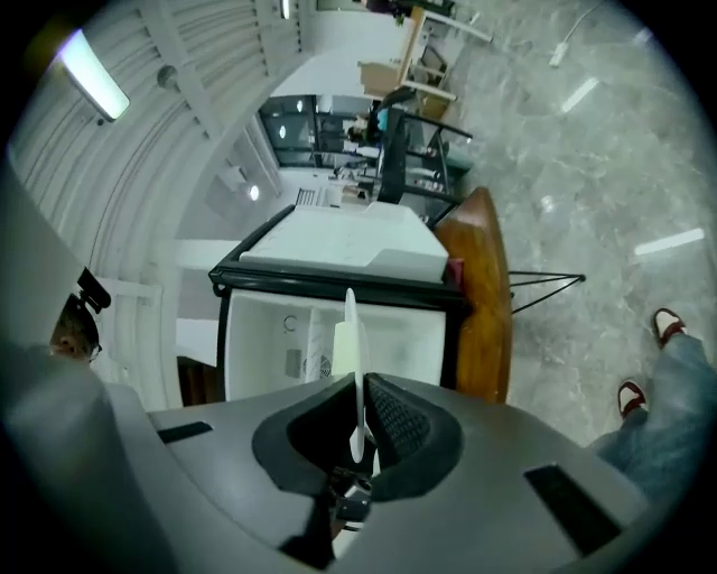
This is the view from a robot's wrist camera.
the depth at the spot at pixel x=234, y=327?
That's 37.9 cm.
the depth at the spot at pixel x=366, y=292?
That's 35.0 cm.
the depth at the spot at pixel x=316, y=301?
That's 37.6 cm.
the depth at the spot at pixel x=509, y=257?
That's 122.2 cm.
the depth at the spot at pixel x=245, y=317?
That's 42.0 cm.
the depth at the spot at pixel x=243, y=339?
That's 41.4 cm.
